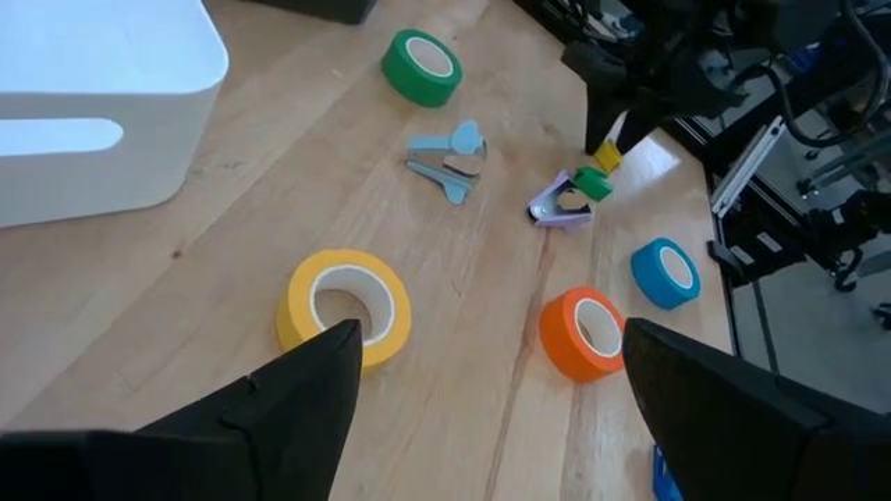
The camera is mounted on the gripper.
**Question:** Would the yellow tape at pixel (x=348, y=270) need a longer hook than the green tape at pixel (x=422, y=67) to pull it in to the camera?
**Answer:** no

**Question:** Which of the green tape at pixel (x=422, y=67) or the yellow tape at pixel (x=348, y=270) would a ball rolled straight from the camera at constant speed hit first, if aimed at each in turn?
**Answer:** the yellow tape

